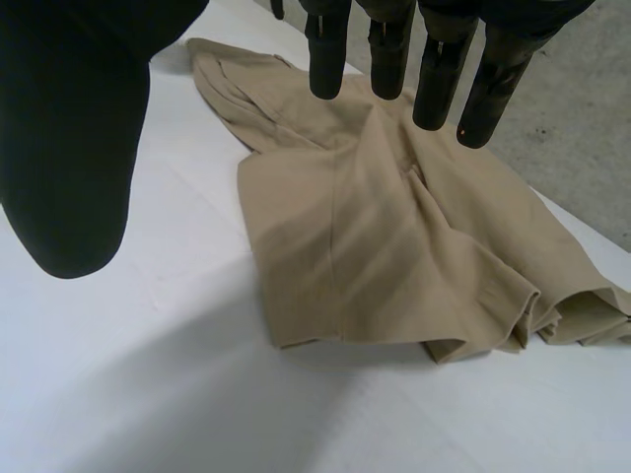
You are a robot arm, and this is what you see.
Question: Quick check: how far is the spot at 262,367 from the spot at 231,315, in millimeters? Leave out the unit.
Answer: 32

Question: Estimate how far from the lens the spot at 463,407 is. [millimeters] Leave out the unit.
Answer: 222

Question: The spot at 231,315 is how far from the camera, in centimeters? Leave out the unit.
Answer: 20.5

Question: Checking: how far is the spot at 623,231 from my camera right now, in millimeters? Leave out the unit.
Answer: 580

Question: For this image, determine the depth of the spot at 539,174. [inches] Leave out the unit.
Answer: 24.6

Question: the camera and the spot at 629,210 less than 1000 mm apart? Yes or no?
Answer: Yes.

